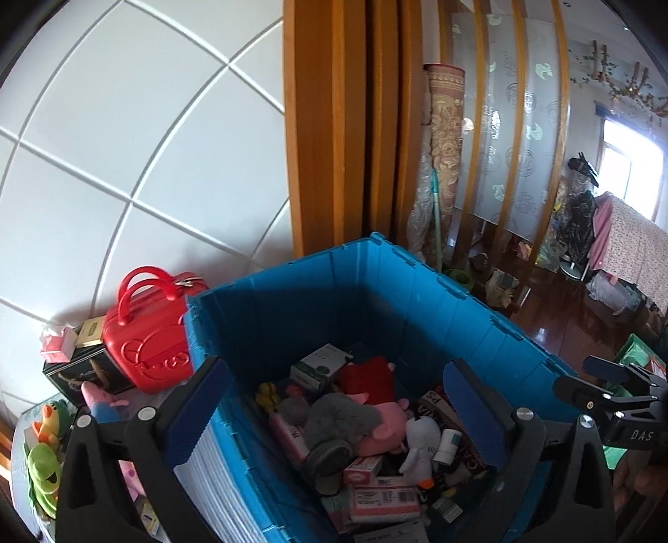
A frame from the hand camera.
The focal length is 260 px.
**Question:** the depth at the point at x=528, y=366? Reply in plain English.
**Answer:** In this image, the depth of the point at x=528, y=366 is roughly 28.9 cm.

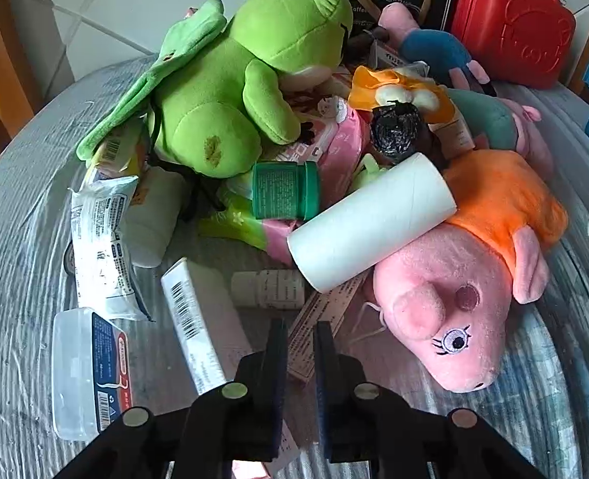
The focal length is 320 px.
**Question:** the depth at the point at x=551, y=145? Reply in plain English.
**Answer:** In this image, the depth of the point at x=551, y=145 is roughly 38.3 cm.

